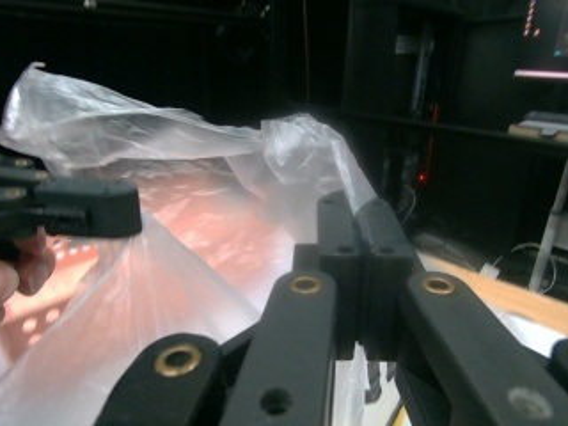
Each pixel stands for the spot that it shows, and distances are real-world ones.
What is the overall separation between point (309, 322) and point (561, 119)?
1.441 m

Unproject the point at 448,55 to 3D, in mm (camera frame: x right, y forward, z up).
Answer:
(803, 1814, 769)

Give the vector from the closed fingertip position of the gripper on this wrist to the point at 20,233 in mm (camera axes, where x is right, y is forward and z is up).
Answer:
(-128, 60, -2)

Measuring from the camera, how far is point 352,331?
8.2 cm

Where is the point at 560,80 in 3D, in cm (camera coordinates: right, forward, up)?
(96.1, 125.3, 46.2)

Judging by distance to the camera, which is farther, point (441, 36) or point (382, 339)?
point (441, 36)

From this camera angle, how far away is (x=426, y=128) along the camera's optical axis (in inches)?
42.19

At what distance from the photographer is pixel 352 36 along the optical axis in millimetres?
1332

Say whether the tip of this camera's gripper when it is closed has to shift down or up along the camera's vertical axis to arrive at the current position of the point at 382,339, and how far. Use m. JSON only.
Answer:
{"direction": "down", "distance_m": 0.020}

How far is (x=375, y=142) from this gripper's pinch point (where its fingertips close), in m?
1.640

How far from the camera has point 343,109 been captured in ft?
4.742

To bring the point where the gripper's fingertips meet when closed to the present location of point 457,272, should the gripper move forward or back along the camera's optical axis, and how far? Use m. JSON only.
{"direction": "forward", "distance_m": 0.391}

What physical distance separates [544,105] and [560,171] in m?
0.337

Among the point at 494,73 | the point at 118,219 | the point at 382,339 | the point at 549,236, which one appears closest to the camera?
the point at 382,339

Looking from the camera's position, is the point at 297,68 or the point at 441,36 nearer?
the point at 297,68

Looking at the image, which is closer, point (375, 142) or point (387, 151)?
point (375, 142)

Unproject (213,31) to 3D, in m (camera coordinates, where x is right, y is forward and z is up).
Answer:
(-0.247, 1.404, 0.652)

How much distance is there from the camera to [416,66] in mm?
1881

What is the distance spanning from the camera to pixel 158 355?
0.192 feet

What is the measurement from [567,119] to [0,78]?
1.634 metres

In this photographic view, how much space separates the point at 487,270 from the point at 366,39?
1122 mm

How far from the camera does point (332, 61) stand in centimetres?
140.8

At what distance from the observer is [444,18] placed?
5.532ft

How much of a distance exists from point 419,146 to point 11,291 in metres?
2.011

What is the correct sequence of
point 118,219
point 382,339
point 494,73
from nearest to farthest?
1. point 382,339
2. point 118,219
3. point 494,73

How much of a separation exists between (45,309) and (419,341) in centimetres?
31.7

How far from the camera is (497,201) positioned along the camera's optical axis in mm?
1668
